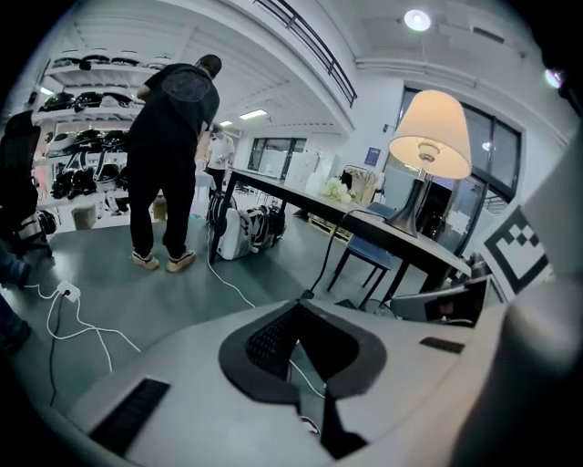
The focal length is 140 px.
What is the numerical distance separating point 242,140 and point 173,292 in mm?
6297

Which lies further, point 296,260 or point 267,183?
point 296,260

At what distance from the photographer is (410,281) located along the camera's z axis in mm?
1676

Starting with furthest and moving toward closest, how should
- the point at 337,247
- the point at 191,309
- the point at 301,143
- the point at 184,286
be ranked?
the point at 301,143, the point at 337,247, the point at 184,286, the point at 191,309

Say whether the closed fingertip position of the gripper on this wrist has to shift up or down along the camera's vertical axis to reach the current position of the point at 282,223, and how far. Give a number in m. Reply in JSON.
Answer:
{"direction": "up", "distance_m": 0.160}

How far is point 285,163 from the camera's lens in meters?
4.34

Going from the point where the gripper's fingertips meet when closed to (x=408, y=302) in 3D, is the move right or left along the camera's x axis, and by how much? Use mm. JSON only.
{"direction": "right", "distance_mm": 120}

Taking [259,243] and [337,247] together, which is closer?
[259,243]

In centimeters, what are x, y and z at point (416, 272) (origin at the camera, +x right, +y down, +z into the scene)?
(238.3, 76.4, 209.3)

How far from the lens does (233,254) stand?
3.478 feet

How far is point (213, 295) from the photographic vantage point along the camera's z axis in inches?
29.48

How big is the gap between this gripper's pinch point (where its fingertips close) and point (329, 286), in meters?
1.09

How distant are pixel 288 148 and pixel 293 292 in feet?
15.13

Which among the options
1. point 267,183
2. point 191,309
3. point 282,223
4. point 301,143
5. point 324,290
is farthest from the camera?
point 301,143

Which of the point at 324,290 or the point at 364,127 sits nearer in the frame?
the point at 324,290

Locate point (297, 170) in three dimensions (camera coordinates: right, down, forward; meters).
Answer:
(0.115, -1.707, 3.574)

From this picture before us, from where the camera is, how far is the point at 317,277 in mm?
1212

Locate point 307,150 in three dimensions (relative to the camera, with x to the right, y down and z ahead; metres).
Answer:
(0.417, -2.402, 3.704)

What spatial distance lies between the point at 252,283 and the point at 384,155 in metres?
3.62

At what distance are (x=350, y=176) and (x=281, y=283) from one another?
3.07 m

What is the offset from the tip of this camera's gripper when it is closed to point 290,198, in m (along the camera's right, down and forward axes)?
(-0.018, -0.166, 0.335)

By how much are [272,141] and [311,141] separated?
174.4 cm

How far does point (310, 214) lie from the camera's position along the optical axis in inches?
104.71

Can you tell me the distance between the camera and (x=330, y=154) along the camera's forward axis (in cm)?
314.8

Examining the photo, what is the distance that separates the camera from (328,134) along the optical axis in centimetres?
329.0

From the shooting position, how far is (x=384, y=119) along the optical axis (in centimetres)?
240.1

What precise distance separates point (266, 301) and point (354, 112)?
4449 mm
